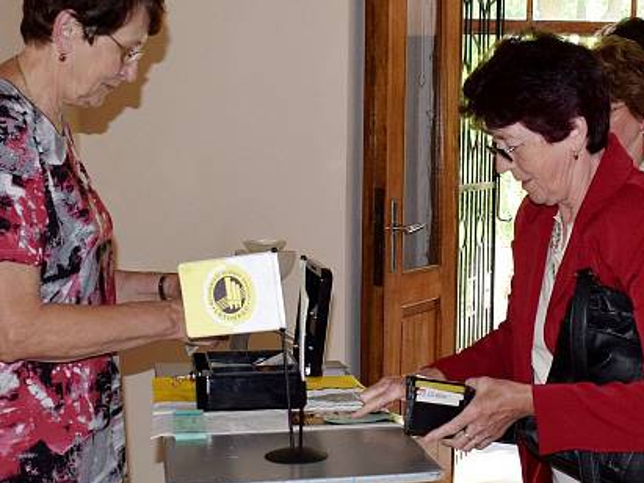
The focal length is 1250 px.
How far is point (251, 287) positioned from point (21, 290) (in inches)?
14.1

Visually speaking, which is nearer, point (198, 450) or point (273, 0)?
point (198, 450)

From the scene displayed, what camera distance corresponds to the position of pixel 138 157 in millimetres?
4439

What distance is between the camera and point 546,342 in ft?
6.07

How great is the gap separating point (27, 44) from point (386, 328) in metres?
2.61

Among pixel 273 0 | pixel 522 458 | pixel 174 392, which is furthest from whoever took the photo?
pixel 273 0

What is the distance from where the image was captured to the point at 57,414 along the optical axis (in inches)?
75.1

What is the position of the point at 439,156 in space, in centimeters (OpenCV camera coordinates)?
(45, -33, 477)

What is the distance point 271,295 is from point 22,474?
462mm

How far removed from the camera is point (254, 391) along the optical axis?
2.42 meters

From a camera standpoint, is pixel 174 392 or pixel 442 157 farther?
pixel 442 157

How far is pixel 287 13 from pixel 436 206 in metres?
0.95

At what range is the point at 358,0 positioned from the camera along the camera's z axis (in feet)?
14.6

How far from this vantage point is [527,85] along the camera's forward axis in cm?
184

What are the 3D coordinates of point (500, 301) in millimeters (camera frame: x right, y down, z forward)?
(1268, 427, 8779)

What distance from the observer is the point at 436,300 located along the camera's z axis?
481 centimetres

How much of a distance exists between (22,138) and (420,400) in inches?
27.3

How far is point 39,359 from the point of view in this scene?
185cm

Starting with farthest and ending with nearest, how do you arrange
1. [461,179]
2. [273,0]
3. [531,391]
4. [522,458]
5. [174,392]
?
[461,179] > [273,0] > [174,392] > [522,458] > [531,391]

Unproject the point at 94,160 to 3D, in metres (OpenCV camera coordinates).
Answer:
(-0.79, -0.28, 4.43)

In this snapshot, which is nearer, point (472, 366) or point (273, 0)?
point (472, 366)

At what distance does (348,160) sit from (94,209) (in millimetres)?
2499

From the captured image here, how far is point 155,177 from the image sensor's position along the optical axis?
14.5ft
